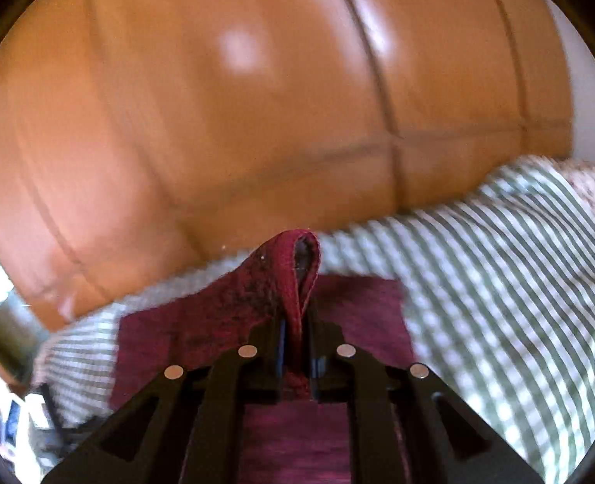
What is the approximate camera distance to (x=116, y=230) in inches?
16.32

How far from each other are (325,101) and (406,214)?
0.796ft

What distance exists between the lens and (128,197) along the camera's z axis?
376 millimetres

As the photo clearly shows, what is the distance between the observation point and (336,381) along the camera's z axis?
0.221 feet

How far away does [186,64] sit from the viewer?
0.845ft

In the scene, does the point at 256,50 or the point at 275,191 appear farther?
the point at 275,191

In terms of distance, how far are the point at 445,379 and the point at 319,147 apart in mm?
361

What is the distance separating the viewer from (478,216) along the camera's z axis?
324 mm

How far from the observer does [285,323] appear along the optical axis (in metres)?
0.10

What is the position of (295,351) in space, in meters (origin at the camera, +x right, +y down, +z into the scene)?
(-0.001, 0.046, 0.092)

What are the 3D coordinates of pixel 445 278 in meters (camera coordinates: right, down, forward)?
(0.201, 0.048, 0.277)

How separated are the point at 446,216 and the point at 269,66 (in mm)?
369

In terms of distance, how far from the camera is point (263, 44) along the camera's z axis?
258 millimetres

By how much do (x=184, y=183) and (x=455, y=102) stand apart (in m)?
0.51

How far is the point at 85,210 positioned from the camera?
370mm

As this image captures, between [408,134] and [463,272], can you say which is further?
[408,134]

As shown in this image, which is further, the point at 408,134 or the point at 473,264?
the point at 408,134
